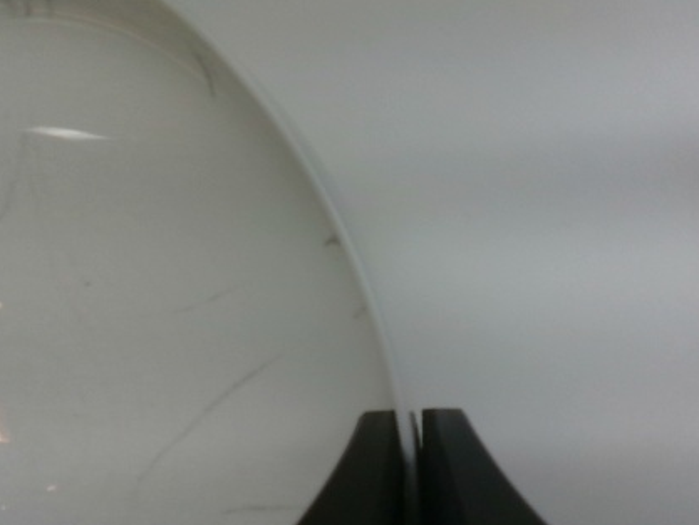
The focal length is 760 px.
Query: please estimate depth for the cream-white bowl at (91, 296)
Answer in a sentence.
Result: The cream-white bowl at (91, 296) sits 12.1 centimetres from the camera.
Query: what depth is pixel (285, 111) at
Answer in a sentence.
Result: The distance between the camera and pixel (285, 111) comes out to 25.4 centimetres.
Query: Estimate the distance between the camera and pixel (17, 106). Answer in a sentence.
Result: In this image, the depth of pixel (17, 106) is roughly 11.9 centimetres.
Query: depth from camera for pixel (364, 160)
Answer in a sentence.
Result: The estimated depth of pixel (364, 160) from the camera is 24.6 centimetres.
Query: Need depth of pixel (488, 141) from the camera. Answer in a sentence.
Result: Looking through the camera, pixel (488, 141) is about 24.4 centimetres away.
Query: Estimate depth: pixel (438, 364). Answer in a sentence.
Result: The distance between the camera and pixel (438, 364) comes out to 23.7 centimetres.
Query: What depth does the camera see pixel (414, 37) at? Answer in a sentence.
Result: The distance between the lens and pixel (414, 37) is 25.0 centimetres.
